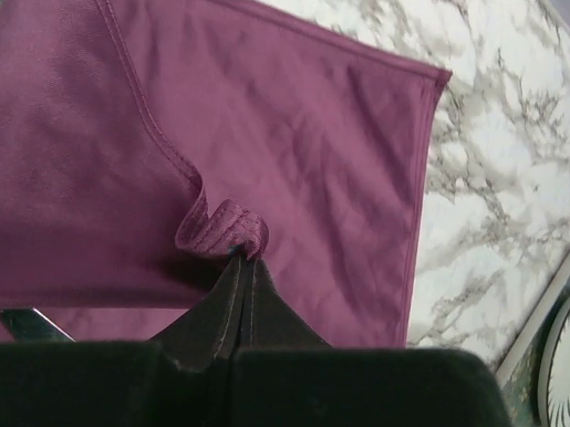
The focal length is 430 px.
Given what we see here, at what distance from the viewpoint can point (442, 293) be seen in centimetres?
39.7

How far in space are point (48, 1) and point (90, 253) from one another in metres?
0.10

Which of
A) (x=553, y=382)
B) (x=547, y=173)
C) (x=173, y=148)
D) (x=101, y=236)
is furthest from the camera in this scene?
(x=553, y=382)

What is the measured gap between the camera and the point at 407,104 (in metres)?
0.33

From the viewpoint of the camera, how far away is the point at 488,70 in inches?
15.80

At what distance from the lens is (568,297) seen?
0.56 m

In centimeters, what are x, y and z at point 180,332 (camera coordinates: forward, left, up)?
(8.3, 2.0, -2.3)

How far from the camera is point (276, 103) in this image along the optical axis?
253 mm

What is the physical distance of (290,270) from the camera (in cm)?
27.7

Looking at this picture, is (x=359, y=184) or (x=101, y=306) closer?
(x=101, y=306)

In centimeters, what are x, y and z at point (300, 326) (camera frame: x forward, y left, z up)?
(8.7, -0.3, -2.3)

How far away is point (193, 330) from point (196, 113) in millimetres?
160

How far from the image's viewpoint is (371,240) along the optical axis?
323mm

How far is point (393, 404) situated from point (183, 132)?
0.21 meters

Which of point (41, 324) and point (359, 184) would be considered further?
point (359, 184)

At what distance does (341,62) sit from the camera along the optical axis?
0.28 meters

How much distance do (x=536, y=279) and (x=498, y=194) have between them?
15.4 centimetres

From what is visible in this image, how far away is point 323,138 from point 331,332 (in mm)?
135

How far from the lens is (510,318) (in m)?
0.49

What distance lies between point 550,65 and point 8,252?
539 mm

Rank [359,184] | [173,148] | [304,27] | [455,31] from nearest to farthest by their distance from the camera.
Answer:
[173,148] → [304,27] → [359,184] → [455,31]

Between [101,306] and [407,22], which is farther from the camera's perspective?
[407,22]

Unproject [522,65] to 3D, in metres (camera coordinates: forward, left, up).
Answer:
(0.441, -0.239, 0.148)
